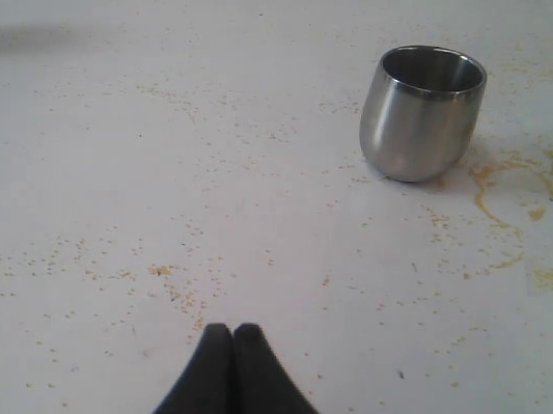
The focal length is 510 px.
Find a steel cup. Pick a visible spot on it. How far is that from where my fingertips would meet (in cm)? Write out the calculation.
Where the fingertips would meet: at (231, 361), depth ~ 12.0 cm
Steel cup: at (420, 112), depth ~ 32.6 cm
Ahead = object depth - fingertip depth = 32.6 - 12.0 = 20.6 cm
Right of the fingertips ~ 12.3 cm
Down from the fingertips ~ -10.3 cm
Straight-line distance = sqrt(ahead**2 + right**2 + down**2) = sqrt(20.6**2 + 12.3**2 + (-10.3)**2) = 26.1 cm
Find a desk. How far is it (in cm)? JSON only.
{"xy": [82, 186], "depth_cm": 36.6}
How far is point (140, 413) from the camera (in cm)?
23.4
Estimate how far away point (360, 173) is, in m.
0.377
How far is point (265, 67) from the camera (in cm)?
51.3
